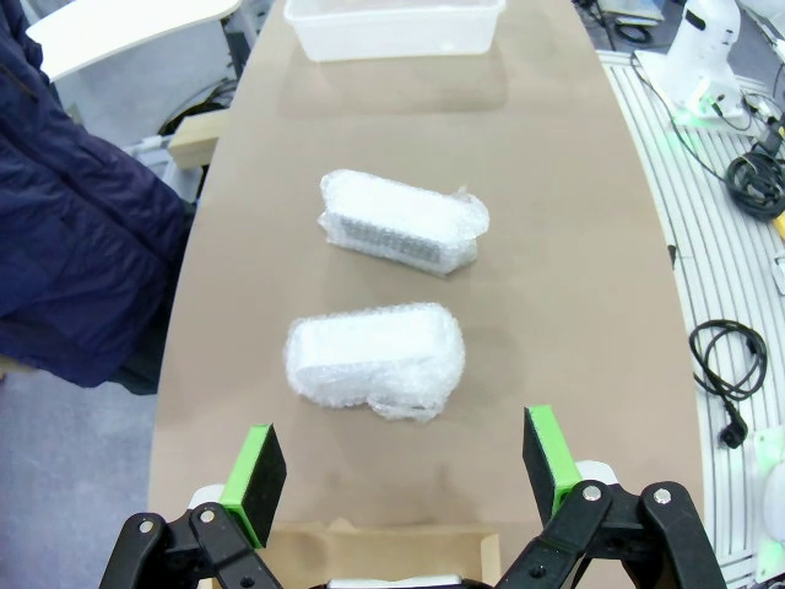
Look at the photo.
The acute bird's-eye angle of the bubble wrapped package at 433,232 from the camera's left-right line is 17 degrees.
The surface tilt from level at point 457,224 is 5 degrees.
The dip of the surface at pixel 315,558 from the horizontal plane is 1 degree.
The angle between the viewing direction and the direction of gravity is 24 degrees.
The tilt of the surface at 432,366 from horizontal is 16 degrees.
